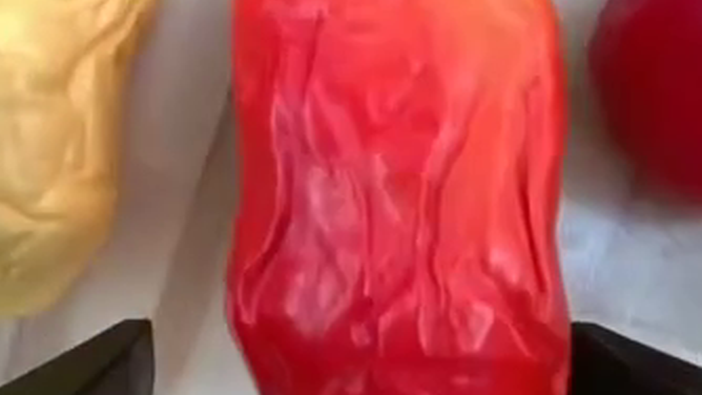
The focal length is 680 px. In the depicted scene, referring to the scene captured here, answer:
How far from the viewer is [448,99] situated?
0.090m

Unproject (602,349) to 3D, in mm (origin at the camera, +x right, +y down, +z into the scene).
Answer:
(35, 21, 97)

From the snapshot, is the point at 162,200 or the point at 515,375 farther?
the point at 162,200

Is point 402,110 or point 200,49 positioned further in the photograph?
point 200,49

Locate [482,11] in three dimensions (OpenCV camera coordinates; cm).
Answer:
(1.7, -2.4, 9.2)

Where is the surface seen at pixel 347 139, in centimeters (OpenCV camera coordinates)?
(-0.1, -0.7, 8.9)

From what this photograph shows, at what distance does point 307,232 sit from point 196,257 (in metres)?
0.065

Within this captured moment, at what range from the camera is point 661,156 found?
124mm

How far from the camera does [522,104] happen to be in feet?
0.300

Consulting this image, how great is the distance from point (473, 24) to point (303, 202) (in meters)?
0.032

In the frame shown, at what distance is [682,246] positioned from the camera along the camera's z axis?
14.9 cm

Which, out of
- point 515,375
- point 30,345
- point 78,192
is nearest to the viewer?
point 515,375

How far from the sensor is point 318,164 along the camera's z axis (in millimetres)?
89

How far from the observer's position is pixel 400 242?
0.289 ft

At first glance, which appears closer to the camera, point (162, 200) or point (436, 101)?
point (436, 101)

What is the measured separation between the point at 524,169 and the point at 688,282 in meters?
0.078

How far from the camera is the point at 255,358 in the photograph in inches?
3.64

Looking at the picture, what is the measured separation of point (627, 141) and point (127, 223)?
103mm

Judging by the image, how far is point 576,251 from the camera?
0.148 m

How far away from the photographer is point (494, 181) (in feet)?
0.293

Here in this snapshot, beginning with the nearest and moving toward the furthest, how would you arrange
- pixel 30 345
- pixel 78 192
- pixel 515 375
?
pixel 515 375 < pixel 78 192 < pixel 30 345

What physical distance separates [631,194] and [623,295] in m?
0.021

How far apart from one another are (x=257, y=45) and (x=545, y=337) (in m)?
0.053
